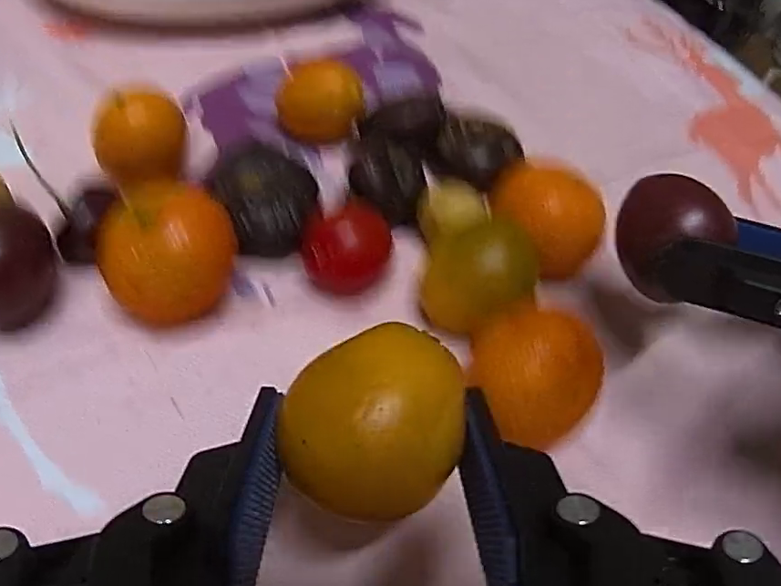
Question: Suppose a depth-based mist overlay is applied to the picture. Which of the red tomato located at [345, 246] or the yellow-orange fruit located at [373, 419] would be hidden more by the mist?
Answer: the red tomato

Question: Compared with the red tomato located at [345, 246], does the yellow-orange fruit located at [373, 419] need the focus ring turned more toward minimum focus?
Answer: yes

